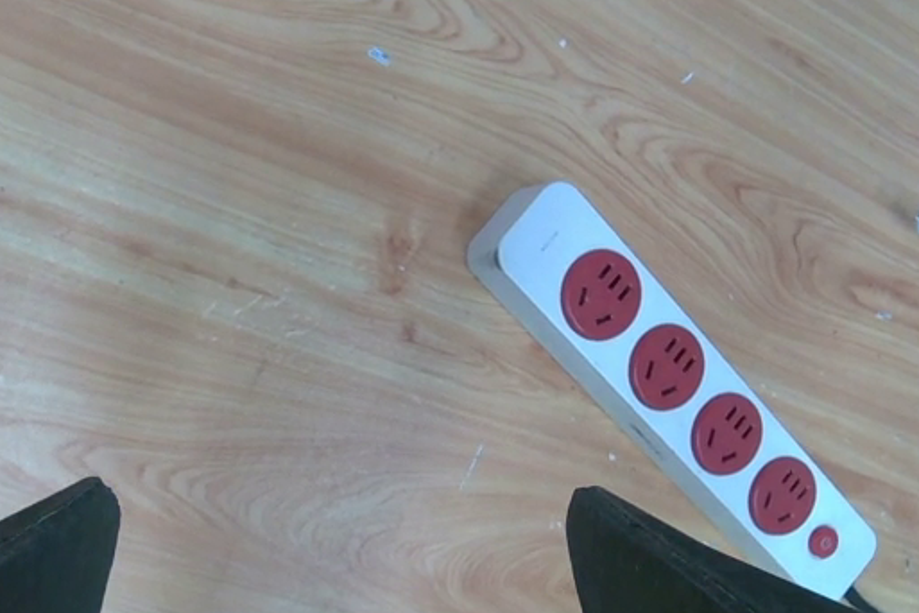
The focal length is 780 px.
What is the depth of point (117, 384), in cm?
29.6
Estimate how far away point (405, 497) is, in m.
0.33
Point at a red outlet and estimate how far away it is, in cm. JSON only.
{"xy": [599, 291], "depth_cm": 31.1}
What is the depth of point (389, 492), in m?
0.33
